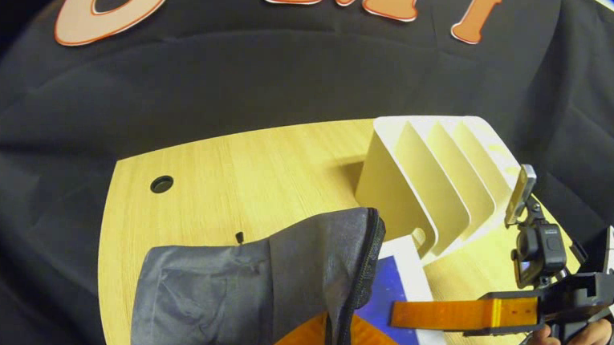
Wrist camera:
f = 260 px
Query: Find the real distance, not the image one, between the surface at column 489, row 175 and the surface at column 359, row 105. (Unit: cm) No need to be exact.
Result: 44
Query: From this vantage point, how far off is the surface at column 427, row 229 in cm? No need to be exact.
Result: 33
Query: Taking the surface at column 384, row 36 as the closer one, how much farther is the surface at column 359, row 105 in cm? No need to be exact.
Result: 20
